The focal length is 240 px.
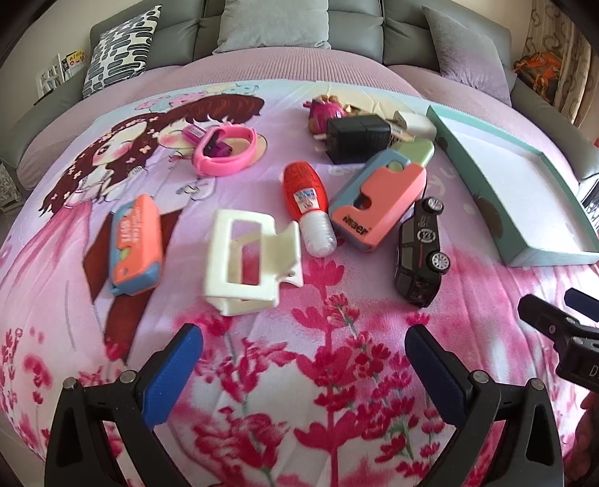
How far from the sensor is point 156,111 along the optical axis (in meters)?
0.27

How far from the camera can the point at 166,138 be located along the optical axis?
0.744 feet

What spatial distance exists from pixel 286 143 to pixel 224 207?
0.10m

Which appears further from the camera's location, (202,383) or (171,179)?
(171,179)

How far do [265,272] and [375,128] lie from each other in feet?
0.51

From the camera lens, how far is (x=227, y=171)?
7.34 inches

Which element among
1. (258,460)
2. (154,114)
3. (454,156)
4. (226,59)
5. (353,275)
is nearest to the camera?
(258,460)

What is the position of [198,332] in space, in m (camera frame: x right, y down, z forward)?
(-0.049, 0.042, 0.102)

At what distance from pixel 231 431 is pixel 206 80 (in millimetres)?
572

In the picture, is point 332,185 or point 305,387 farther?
point 332,185

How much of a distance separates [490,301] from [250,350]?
0.16 meters

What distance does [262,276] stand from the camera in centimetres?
11.2

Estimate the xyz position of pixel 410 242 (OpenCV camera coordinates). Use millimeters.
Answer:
(63, -1, 126)

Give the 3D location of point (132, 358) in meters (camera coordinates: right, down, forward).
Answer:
(-0.094, 0.062, 0.098)

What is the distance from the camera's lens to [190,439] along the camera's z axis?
77mm

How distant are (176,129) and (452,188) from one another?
0.31 metres

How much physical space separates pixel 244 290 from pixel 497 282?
178 millimetres

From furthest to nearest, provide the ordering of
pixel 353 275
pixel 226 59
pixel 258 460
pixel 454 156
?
pixel 226 59
pixel 454 156
pixel 353 275
pixel 258 460

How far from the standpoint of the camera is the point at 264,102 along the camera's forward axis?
0.27 meters

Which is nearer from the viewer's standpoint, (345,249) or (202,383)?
(202,383)

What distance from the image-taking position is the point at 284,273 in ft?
0.38

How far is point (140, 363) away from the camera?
0.10m

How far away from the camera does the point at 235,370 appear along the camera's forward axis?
4.03 inches
